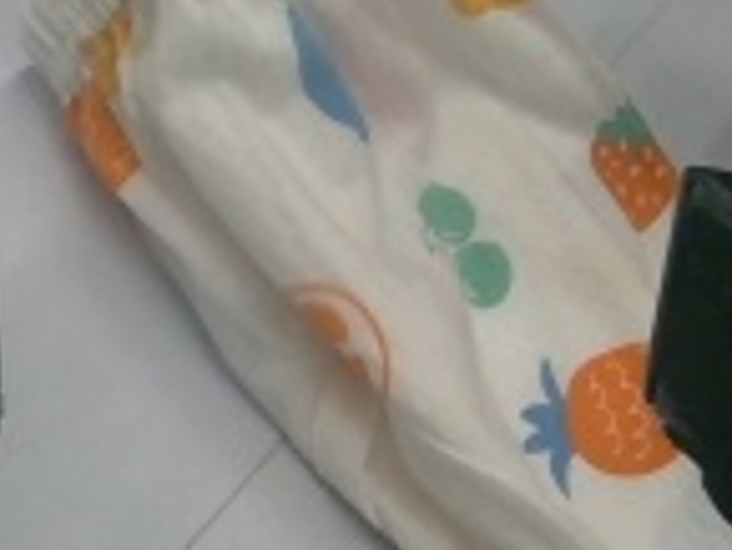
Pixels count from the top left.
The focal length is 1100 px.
what is distance of point <229, 512> to the camera
Measure in centimetres. approximately 18.6 centimetres
Give me the range from the camera to point <431, 416>. Measure in centimetres. approximately 18.6 centimetres
If I'm looking through this camera, how far away is point <73, 2>? Measure in centimetres. approximately 20.5 centimetres
Determine the distance from point <219, 391> to point <229, 512>. Measure in centimetres. approximately 2.4 centimetres
Can you tell if point <88, 527> is more than 8.7 centimetres away from the camera? yes
